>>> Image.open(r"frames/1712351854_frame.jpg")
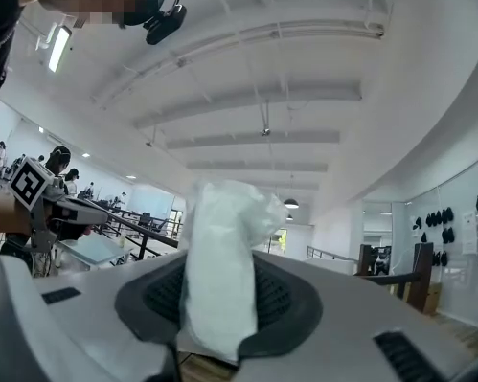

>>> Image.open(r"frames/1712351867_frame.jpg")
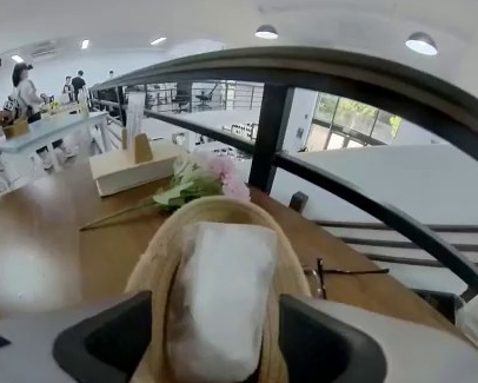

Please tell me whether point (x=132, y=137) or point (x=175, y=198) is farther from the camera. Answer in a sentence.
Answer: Out of point (x=132, y=137) and point (x=175, y=198), the one further from the camera is point (x=132, y=137).
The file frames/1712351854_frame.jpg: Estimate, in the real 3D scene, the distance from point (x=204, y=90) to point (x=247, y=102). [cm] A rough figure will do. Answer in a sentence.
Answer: The distance separating point (x=204, y=90) and point (x=247, y=102) is roughly 90 cm.
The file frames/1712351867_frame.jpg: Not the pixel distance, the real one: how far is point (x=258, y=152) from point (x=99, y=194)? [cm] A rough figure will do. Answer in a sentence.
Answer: Point (x=258, y=152) and point (x=99, y=194) sit about 38 cm from each other.
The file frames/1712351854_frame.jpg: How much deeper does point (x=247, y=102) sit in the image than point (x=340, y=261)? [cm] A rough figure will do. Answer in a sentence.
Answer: From the viewpoint, point (x=247, y=102) is farther than point (x=340, y=261) by approximately 36 cm.
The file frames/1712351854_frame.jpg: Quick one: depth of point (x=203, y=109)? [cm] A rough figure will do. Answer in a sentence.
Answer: The z-distance from the camera to point (x=203, y=109) is 275 cm.
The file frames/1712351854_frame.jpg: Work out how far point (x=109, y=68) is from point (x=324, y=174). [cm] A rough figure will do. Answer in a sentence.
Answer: A straight line from point (x=109, y=68) to point (x=324, y=174) would be 656 cm long.
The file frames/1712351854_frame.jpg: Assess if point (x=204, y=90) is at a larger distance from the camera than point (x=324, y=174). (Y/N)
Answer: N.
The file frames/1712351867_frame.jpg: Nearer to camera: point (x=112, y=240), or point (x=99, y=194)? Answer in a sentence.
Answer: Between point (x=112, y=240) and point (x=99, y=194), the one more in the foreground is point (x=112, y=240).
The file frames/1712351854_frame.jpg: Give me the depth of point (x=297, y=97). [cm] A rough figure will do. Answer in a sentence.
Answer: The camera is separated from point (x=297, y=97) by 218 cm.
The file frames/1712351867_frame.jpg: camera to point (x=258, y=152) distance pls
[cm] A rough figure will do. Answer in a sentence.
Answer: From where the picture was taken, point (x=258, y=152) is about 45 cm away.
